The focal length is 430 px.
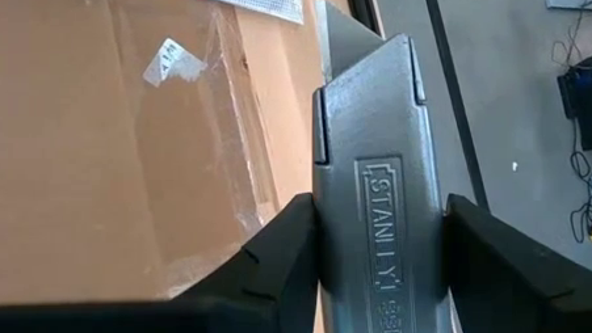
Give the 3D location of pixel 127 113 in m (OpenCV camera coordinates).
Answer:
(-0.098, -0.032, 0.261)

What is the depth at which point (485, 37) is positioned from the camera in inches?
71.66

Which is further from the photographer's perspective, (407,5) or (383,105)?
(407,5)

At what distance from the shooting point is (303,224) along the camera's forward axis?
86 millimetres

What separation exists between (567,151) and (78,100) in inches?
90.93

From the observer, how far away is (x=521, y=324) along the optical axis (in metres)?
0.064

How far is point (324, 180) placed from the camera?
3.60 inches

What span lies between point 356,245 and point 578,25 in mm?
2775

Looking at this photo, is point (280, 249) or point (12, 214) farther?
point (12, 214)

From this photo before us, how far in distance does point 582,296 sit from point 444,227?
0.120ft

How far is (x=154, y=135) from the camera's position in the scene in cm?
36.2

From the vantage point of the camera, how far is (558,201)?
1.924 m

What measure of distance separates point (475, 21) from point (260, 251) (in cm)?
202.6

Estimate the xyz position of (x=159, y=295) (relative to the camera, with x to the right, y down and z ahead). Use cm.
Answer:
(-7.6, 7.3, 25.6)

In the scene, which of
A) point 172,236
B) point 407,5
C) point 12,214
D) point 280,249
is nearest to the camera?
point 280,249

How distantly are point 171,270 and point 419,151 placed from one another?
1.013ft

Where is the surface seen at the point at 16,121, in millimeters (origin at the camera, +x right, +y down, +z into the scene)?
(-144, -24, 235)

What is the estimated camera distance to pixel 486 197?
1697mm

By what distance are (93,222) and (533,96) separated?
7.022 feet

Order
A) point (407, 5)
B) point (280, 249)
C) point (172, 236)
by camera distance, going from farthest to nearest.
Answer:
1. point (407, 5)
2. point (172, 236)
3. point (280, 249)

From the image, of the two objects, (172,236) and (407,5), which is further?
(407,5)

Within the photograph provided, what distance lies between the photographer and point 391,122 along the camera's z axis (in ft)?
0.296

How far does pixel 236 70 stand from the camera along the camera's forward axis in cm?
40.8
